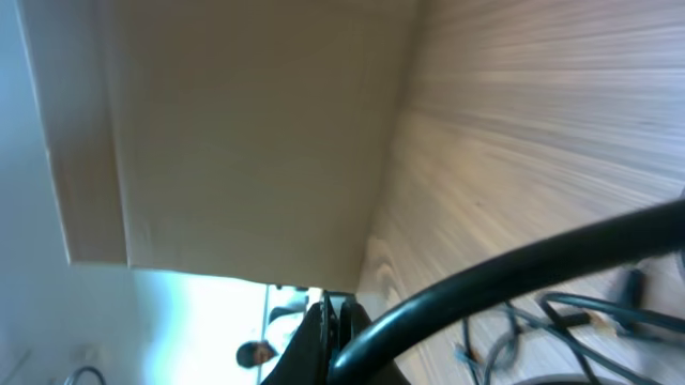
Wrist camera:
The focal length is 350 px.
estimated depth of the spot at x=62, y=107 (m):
0.73
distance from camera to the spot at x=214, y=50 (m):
0.70
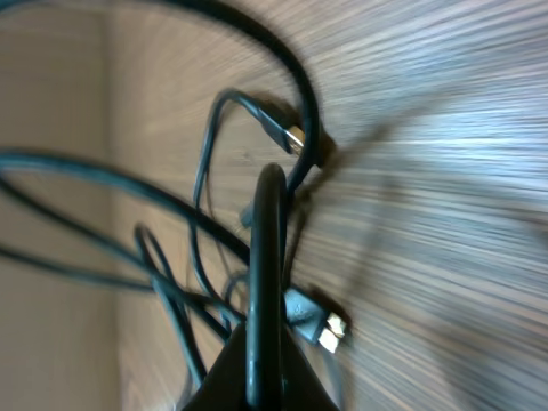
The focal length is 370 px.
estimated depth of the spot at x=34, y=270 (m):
0.62
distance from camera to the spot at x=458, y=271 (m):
0.09
